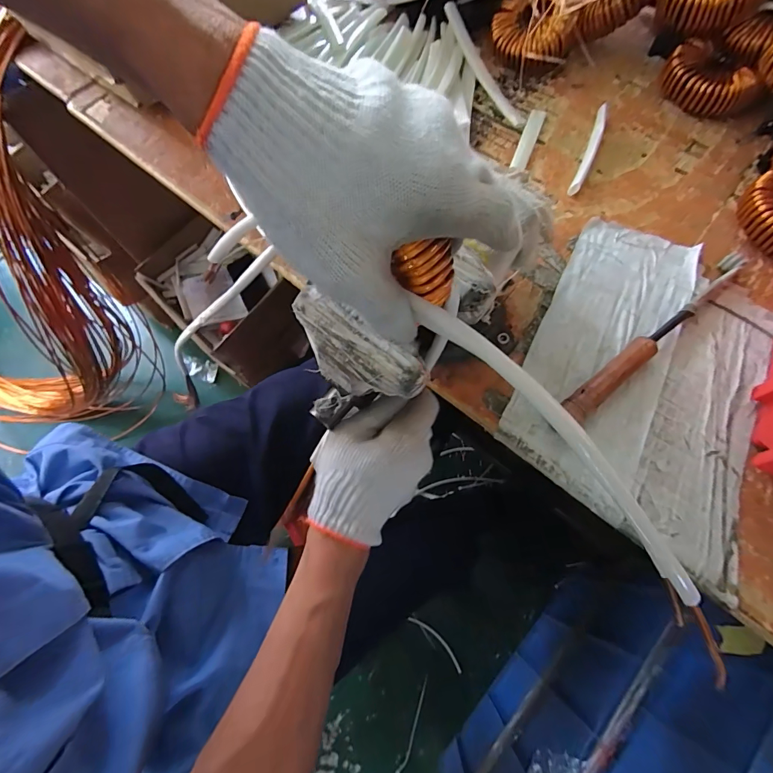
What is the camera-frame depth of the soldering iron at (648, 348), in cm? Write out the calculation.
Edges: (570, 415), (744, 259)
Actual size across the view ≈ 21.8 cm
Apparent size = √((744 - 570)² + (415 - 259)²) = 234 px
Focal length ≈ 400 px
Distance = focal length × actual size / apparent size = 400 × 21.8 / 234 = 37.3 cm
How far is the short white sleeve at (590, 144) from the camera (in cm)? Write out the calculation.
Edges: (607, 104), (573, 196)
Actual size across the view ≈ 11.4 cm
Apparent size = √((607 - 573)² + (196 - 104)²) = 98 px
Distance = focal length × actual size / apparent size = 400 × 11.4 / 98 = 46.5 cm
